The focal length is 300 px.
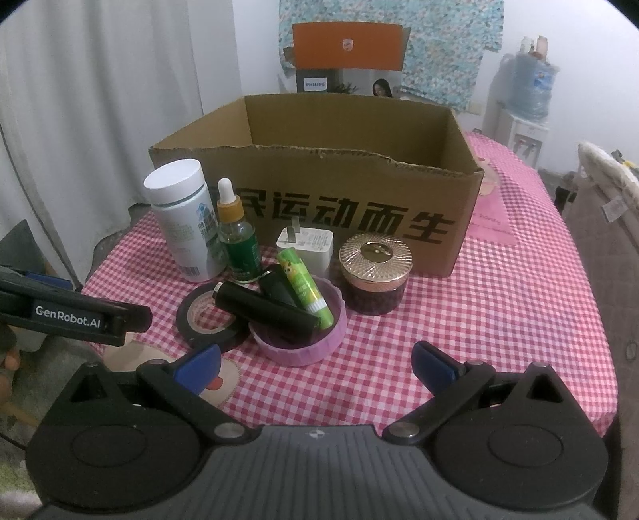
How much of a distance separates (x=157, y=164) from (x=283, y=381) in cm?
22.9

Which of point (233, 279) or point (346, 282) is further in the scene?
point (233, 279)

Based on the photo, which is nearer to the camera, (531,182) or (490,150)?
(531,182)

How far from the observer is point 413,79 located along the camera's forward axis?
1.388m

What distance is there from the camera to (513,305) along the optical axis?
230 millimetres

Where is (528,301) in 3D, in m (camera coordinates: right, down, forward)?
(0.198, 0.027, 0.232)

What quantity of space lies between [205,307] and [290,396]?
0.108 m

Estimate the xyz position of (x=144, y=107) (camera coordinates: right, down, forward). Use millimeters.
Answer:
(-750, -705, 964)

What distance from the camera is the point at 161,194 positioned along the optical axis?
0.197 metres

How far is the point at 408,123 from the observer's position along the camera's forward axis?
0.348 meters

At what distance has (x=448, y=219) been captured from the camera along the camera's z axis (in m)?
0.216

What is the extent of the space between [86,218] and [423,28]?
189.3 cm

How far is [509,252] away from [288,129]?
1.111 feet

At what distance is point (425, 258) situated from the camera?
9.85 inches

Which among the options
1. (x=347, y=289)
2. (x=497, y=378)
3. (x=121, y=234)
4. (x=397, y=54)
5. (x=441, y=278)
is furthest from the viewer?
(x=121, y=234)

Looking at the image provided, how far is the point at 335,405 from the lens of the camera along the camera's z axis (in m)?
0.182

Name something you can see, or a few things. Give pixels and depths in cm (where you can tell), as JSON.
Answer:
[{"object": "green tube", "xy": [306, 286], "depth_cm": 20.8}, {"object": "open cardboard box", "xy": [352, 192], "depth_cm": 22.4}, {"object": "pink dish", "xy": [301, 355], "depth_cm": 19.3}, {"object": "white bottle", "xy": [184, 220], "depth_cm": 21.7}, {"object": "white charger", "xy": [306, 246], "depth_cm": 22.6}, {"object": "padded chair", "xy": [607, 240]}]

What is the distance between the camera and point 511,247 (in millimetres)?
286
